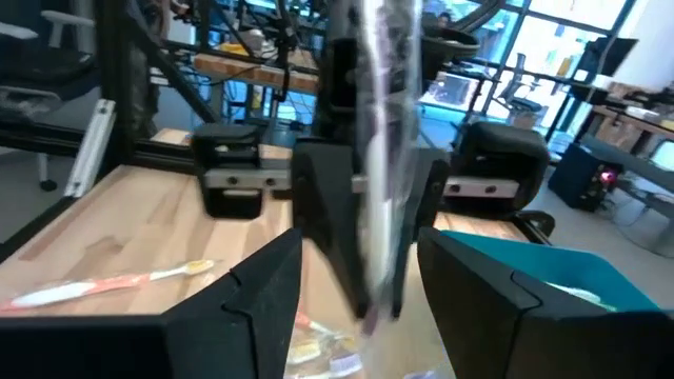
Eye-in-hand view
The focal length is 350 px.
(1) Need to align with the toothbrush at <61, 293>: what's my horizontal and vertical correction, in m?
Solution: Move 0.276 metres left and 0.156 metres down to align with the toothbrush at <61, 293>.
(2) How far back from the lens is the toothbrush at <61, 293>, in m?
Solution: I'd say 0.329 metres.
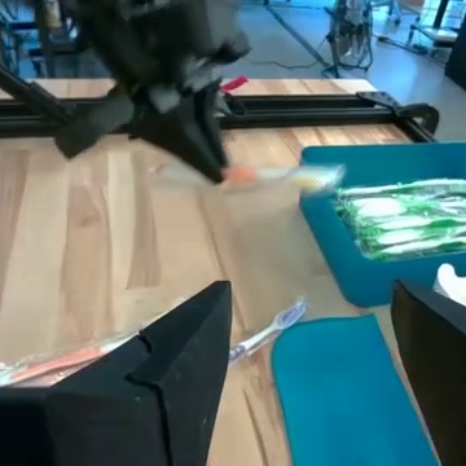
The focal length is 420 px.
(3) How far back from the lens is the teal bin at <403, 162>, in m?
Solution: I'd say 0.515 metres.
